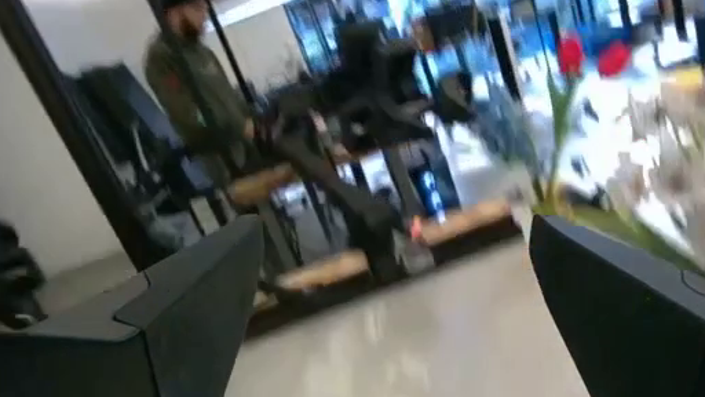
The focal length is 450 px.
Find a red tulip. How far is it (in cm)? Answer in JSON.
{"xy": [613, 61], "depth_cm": 59.1}
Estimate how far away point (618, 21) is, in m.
4.767
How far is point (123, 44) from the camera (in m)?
4.149
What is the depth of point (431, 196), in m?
2.452
